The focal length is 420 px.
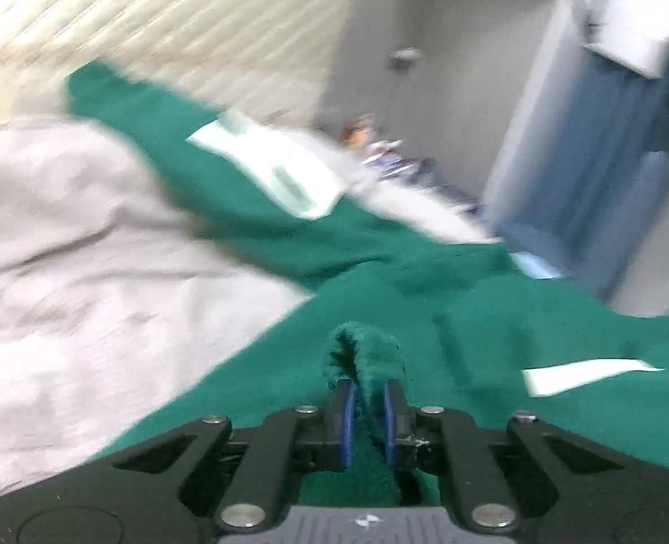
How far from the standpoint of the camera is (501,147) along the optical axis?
1252 millimetres

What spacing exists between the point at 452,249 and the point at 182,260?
35.6 cm

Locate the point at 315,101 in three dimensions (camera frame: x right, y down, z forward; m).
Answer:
(-0.055, -0.456, 1.078)

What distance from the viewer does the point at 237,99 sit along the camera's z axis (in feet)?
2.872

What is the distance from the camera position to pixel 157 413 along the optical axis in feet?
0.714

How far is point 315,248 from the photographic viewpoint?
440 millimetres

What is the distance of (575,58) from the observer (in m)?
1.368

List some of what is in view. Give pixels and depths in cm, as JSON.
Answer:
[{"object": "large green sweatshirt", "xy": [427, 281], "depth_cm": 45.7}, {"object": "grey bed sheet", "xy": [42, 287], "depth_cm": 27.8}]

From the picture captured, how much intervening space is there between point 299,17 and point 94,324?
34.38 inches

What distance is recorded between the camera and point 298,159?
0.561 metres

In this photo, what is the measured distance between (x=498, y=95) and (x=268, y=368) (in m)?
1.260

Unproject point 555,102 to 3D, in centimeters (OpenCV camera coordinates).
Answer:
(86.5, -69.0, 143.3)

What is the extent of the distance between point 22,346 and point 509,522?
0.290 meters

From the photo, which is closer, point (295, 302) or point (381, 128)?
point (295, 302)

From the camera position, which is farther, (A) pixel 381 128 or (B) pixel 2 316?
(A) pixel 381 128

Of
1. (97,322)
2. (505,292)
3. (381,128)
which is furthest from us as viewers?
(381,128)

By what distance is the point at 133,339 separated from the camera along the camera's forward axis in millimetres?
274

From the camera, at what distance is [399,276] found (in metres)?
0.428
